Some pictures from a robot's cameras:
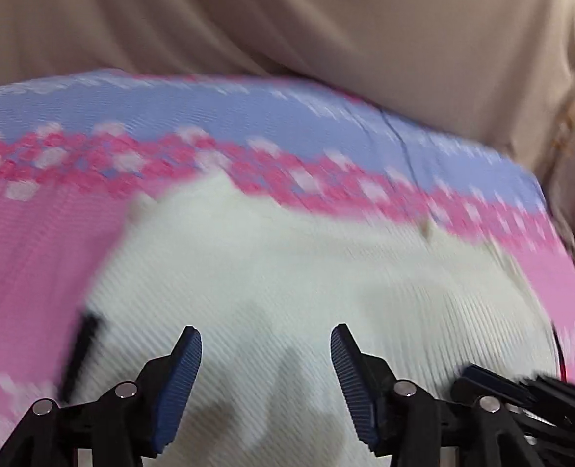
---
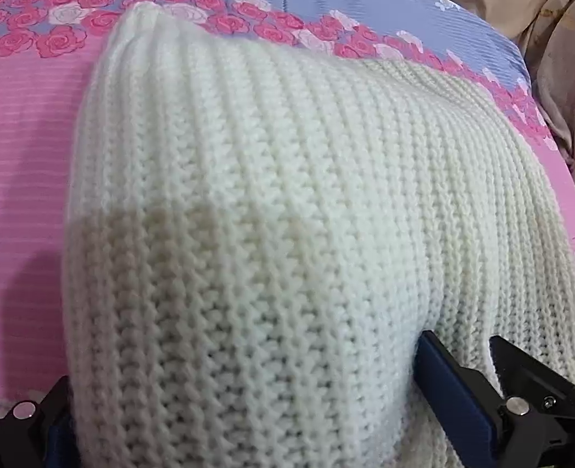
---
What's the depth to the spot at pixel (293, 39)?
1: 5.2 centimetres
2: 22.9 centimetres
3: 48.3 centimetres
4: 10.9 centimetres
2
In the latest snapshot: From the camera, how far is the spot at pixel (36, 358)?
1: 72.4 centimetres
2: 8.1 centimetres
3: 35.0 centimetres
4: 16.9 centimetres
2
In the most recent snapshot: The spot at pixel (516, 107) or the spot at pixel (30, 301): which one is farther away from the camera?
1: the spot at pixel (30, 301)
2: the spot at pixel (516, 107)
2
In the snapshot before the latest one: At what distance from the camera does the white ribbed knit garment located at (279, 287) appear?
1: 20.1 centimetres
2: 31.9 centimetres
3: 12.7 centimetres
1
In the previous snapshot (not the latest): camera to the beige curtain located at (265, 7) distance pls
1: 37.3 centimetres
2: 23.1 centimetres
1
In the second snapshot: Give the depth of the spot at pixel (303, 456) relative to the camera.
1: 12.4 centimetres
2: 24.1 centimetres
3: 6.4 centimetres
3
